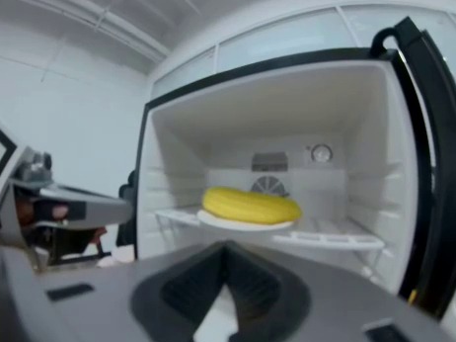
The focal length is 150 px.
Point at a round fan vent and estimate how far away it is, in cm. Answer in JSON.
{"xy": [270, 185], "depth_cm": 32.4}
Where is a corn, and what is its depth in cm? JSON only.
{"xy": [226, 203], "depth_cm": 20.2}
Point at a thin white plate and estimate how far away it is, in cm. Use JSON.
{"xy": [253, 227], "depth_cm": 17.0}
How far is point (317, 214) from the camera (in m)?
0.271
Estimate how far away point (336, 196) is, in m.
0.257
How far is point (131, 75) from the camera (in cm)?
167.2
